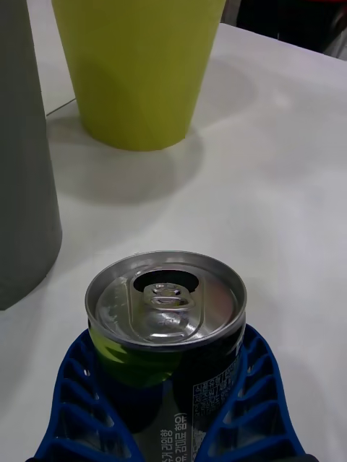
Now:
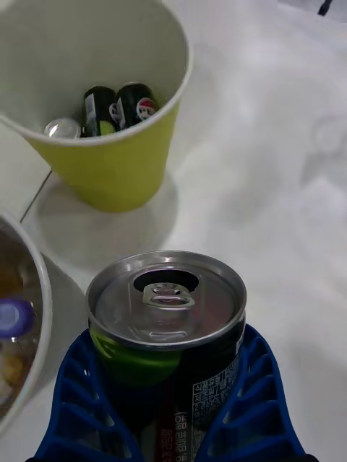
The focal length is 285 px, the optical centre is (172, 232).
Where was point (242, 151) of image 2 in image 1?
[277, 127]
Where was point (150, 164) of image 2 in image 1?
[186, 51]
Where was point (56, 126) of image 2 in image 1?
hidden
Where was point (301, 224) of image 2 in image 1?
out of view
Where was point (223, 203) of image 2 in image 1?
[258, 163]
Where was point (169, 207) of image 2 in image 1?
[192, 156]
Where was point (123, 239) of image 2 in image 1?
[129, 175]
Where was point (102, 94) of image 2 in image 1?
hidden
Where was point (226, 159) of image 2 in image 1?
[260, 130]
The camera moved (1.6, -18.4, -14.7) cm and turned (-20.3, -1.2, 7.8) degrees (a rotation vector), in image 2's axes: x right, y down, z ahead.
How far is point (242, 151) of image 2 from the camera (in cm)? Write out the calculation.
In image 1: (277, 127)
Lens distortion: small
With the camera's turn undone = (277, 127) rotated by (20.3, 1.2, -7.8) degrees = (284, -32)
Parallax in y = -32 − 151 = -183 px
Pixels from centre = -32 − 232 = -264 px
Depth = (focal length × move down − pixels from centre × move ahead) ÷ parallax = (285 × (-18.4) − (-264) × (-14.7)) ÷ (-183) = (-5244 − 3880.8) ÷ (-183) = -9124.8 ÷ (-183) = 49.9 cm
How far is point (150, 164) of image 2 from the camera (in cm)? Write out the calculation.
In image 1: (186, 51)
Lens distortion: small
With the camera's turn undone = (186, 51) rotated by (20.3, 1.2, -7.8) degrees = (156, -143)
Parallax in y = -143 − 164 = -307 px
Pixels from centre = -143 − 232 = -375 px
Depth = (focal length × move down − pixels from centre × move ahead) ÷ parallax = (285 × (-18.4) − (-375) × (-14.7)) ÷ (-307) = (-5244 − 5512.5) ÷ (-307) = -10756.5 ÷ (-307) = 35.0 cm
